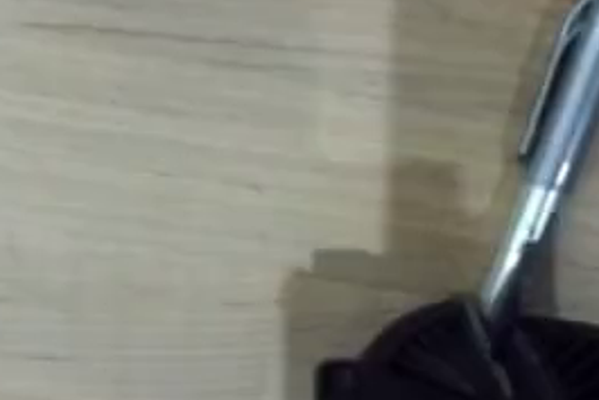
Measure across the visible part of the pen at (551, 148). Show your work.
Physical span ≈ 1.4 cm
Edges: (524, 136), (579, 161)
Apparent span = √((579 − 524)² + (161 − 136)²) = 60 px
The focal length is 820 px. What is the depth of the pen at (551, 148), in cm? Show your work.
Depth = focal length × physical span / apparent span = 820 × 1.4 / 60 = 19.1 cm
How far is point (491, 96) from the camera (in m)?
0.20
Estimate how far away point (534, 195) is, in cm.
19.5
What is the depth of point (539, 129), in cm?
19.3
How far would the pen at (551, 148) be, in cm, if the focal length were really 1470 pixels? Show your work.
Depth = focal length × physical span / apparent span = 1470 × 1.4 / 60 = 34.3 cm
